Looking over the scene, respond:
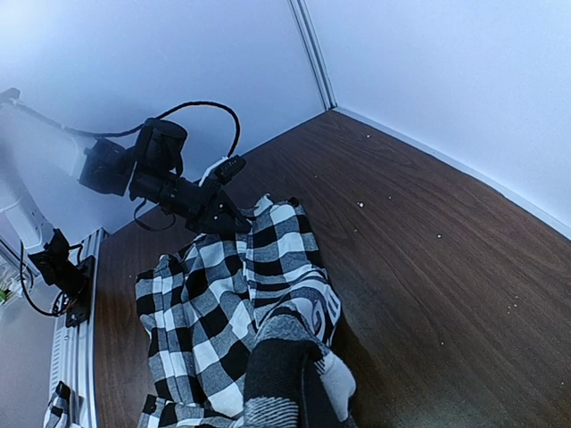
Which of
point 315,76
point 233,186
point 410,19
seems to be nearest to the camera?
point 410,19

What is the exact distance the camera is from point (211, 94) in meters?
0.673

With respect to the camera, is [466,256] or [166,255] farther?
[166,255]

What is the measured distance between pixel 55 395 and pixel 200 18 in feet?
2.669

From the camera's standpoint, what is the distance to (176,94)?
0.636 m

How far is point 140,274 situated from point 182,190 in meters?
0.178

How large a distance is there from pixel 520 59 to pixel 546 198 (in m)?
0.199

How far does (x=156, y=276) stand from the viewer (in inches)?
18.38

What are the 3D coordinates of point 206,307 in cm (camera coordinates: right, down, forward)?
(-12.0, 13.7, 41.2)

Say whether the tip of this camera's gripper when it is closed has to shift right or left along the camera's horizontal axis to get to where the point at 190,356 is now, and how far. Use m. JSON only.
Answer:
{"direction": "left", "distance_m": 0.133}

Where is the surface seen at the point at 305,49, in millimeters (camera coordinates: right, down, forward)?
(41, -430, 721)

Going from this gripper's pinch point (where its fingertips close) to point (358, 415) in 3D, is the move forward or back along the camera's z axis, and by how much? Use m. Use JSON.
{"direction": "forward", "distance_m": 0.161}

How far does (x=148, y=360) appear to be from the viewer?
1.228 ft

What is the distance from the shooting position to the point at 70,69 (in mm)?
490

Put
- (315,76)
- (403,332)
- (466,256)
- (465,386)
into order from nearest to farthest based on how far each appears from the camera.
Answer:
1. (465,386)
2. (403,332)
3. (466,256)
4. (315,76)

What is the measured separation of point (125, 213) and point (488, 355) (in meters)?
0.830

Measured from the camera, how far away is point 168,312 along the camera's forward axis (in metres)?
0.404

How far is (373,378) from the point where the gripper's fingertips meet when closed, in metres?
0.236

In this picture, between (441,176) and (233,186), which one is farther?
(233,186)

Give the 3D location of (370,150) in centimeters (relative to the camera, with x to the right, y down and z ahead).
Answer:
(15.9, -12.2, 57.5)

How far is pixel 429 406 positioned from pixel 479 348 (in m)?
0.082

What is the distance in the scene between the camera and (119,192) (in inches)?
16.04

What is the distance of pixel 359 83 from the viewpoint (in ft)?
2.141

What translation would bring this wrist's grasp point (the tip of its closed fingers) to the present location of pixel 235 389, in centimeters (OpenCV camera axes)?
(-6.6, 15.2, 21.6)

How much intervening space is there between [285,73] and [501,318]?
714 millimetres

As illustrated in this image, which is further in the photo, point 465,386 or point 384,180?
point 384,180

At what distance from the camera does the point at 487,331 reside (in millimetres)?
264
